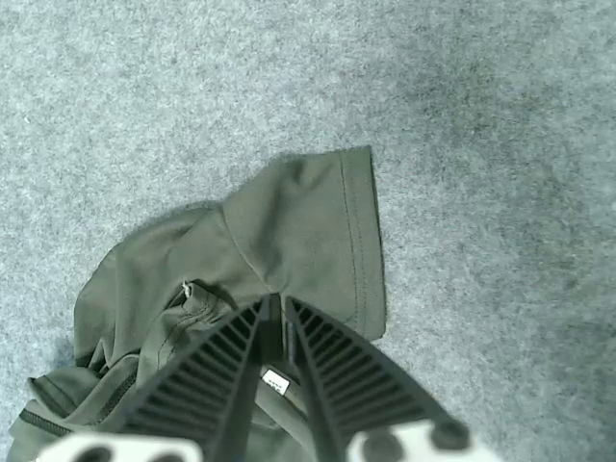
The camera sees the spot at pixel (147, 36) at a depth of 11 in.
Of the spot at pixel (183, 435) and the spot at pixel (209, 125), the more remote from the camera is the spot at pixel (209, 125).
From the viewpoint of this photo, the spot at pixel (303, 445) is 11 in away.
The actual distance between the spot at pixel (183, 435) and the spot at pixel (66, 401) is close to 9 in.
